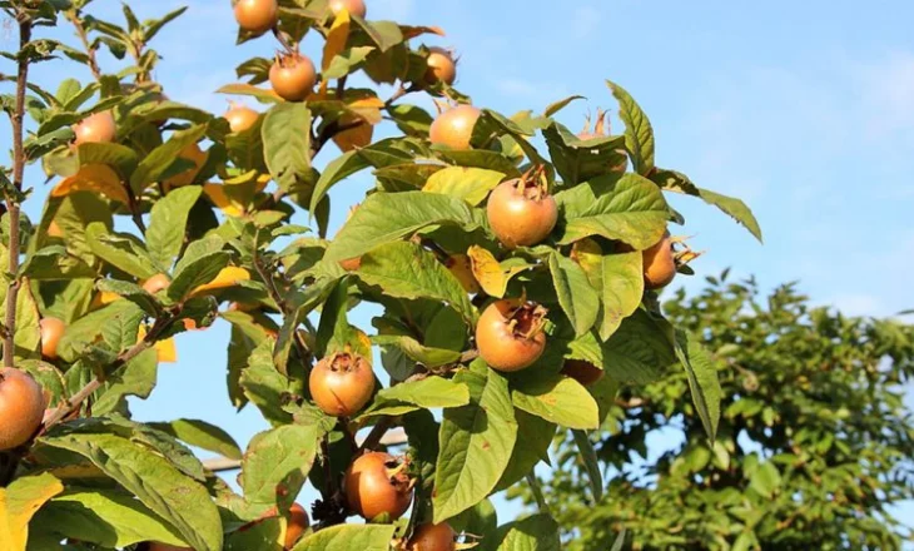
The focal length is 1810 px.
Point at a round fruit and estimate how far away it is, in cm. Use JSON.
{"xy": [521, 212], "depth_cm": 103.5}
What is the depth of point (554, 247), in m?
1.066
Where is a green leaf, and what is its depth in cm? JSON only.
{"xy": [473, 443], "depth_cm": 103.2}
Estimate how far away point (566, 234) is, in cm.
106.9
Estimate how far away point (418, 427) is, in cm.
111.1
